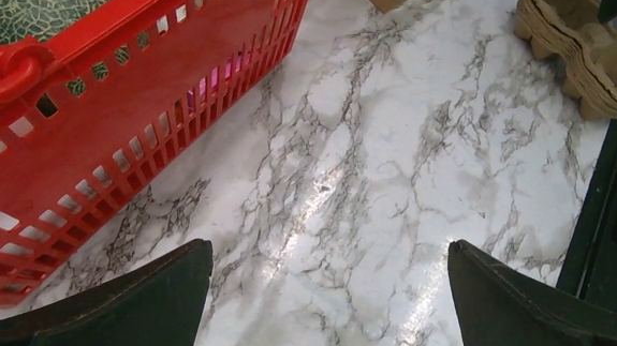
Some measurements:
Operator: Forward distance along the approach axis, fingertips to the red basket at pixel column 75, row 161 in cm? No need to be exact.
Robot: 11 cm
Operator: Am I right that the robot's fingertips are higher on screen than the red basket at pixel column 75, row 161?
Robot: No
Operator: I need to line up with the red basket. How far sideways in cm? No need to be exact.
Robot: Left by 17 cm
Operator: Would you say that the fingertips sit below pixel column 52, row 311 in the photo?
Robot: No
